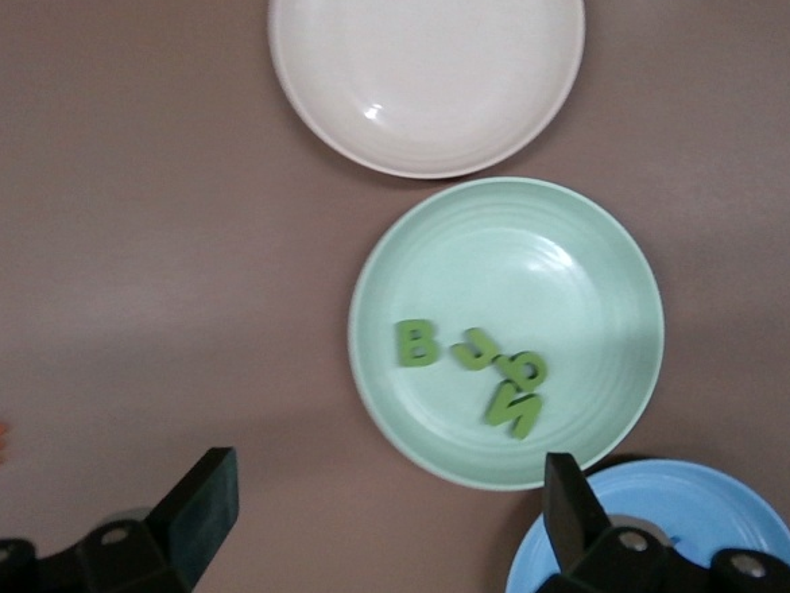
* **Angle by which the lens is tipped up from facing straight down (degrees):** 5
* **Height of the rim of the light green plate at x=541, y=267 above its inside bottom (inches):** 0.9
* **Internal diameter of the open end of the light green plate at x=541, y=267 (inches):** 7.4
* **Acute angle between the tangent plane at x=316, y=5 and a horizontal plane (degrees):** 20
